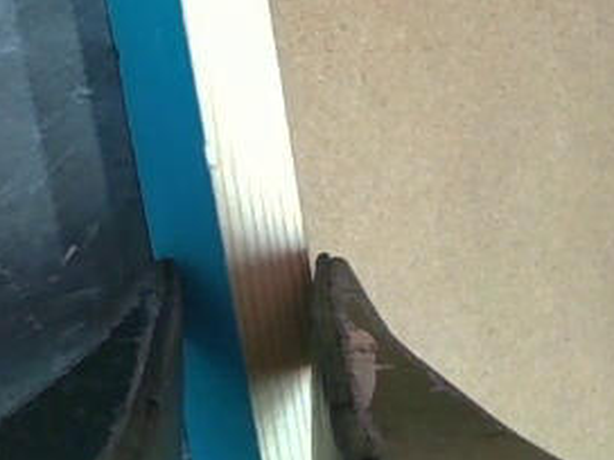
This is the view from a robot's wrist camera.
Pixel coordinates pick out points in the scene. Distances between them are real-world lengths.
(1) Between the spot at (50, 337) and the spot at (411, 167), how far is it?
Solution: 71 mm
(2) Give me the depth of the spot at (89, 422).
Solution: 86 mm
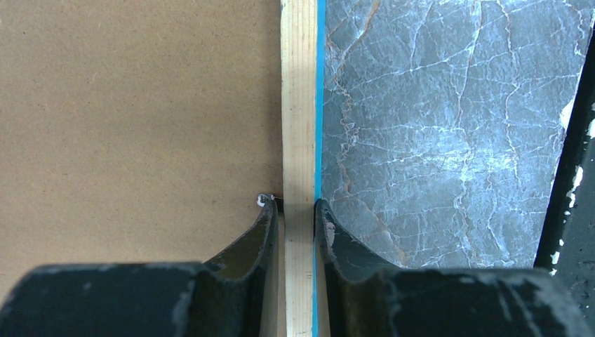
(3) Between the spot at (520, 64) and the spot at (543, 163), how far is it?
Solution: 45 mm
(4) Give me the depth of the spot at (337, 130).
Solution: 143 mm
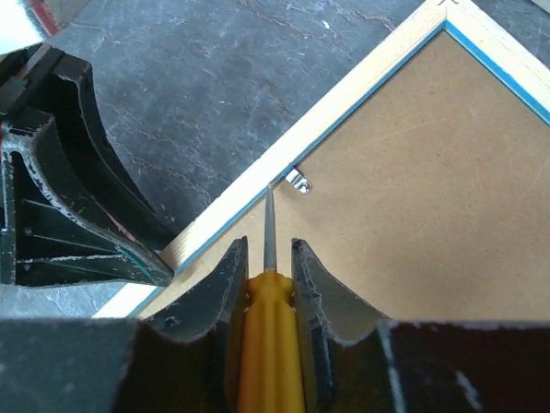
(5) Between the spot at (233, 100) and the spot at (268, 23), how far is it?
Solution: 52 mm
(6) Give me the depth of the spot at (411, 115).
Solution: 215 mm
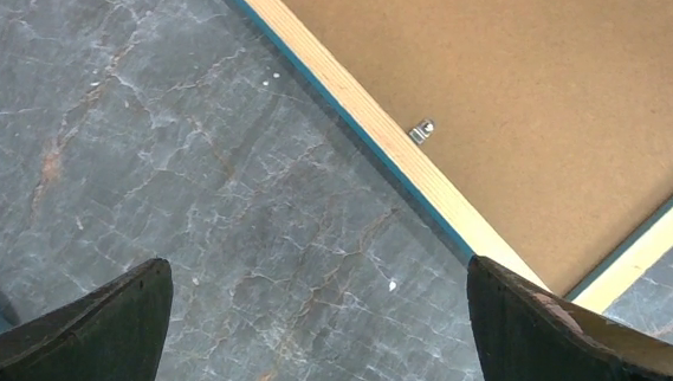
(7) Between the spot at (128, 10) and the spot at (422, 118), how far is it?
Solution: 177 mm
(8) Give me the depth of the spot at (435, 349).
Solution: 273 mm
